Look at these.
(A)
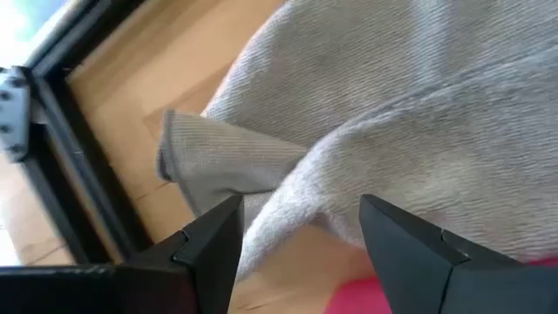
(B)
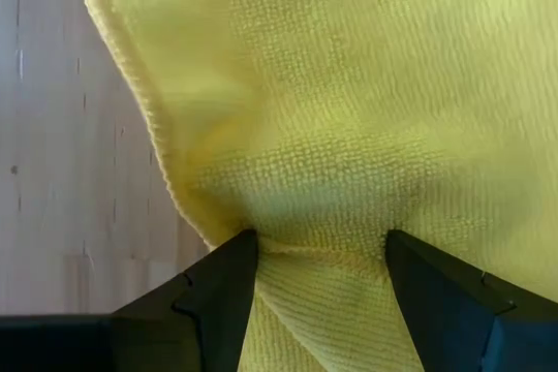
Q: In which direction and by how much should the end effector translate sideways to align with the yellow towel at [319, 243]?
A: 0.1 inches to the left
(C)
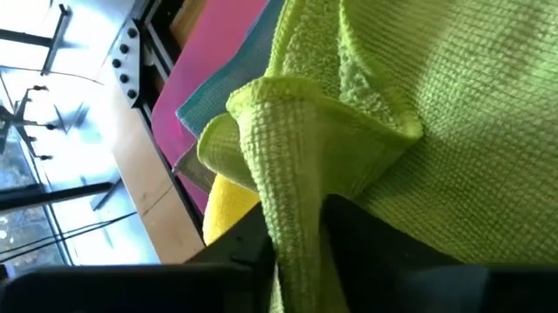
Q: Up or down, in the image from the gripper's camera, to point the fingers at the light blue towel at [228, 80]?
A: Up
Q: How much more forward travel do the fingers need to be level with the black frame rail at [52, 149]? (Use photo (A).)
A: About 5.5 inches
